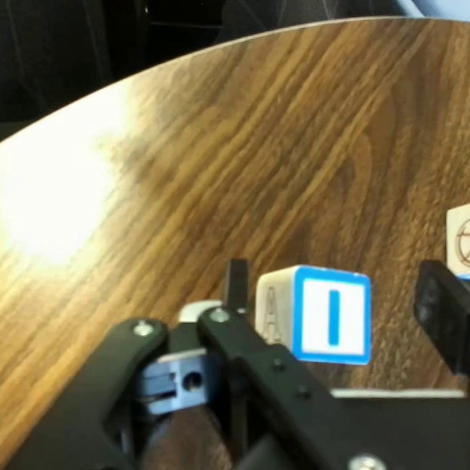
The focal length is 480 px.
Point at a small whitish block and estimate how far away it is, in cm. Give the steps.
Pixel: (316, 316)
Edge pixels: (310, 361), (316, 267)
Size in pixels = sqrt((316 - 310)^2 + (361 - 267)^2) = 94 px
True size: about 3.0 cm
Distance from the camera = focal length * true size / size in pixels = 480 * 3.0 / 94 = 15.3 cm
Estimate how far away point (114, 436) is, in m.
0.085
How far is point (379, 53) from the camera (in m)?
0.219
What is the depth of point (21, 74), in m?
1.163
